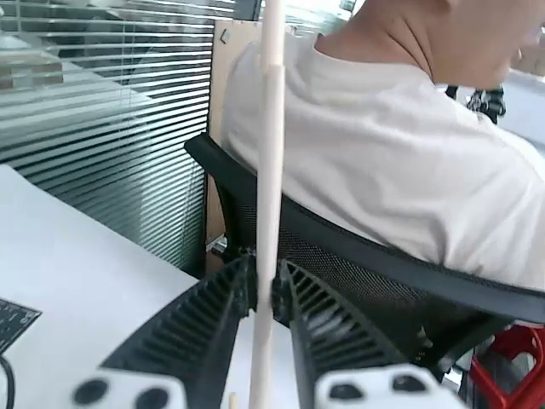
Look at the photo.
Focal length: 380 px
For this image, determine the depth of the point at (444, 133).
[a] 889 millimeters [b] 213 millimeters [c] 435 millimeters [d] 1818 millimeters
[c] 435 millimeters
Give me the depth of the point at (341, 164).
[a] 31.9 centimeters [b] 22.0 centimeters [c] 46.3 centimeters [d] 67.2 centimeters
[c] 46.3 centimeters
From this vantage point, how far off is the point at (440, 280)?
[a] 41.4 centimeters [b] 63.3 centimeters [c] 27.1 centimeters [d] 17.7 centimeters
[a] 41.4 centimeters
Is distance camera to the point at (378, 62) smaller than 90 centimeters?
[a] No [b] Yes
[b] Yes
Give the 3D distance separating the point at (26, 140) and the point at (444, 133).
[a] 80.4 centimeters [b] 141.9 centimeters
[a] 80.4 centimeters
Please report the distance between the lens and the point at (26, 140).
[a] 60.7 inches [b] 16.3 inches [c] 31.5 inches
[c] 31.5 inches
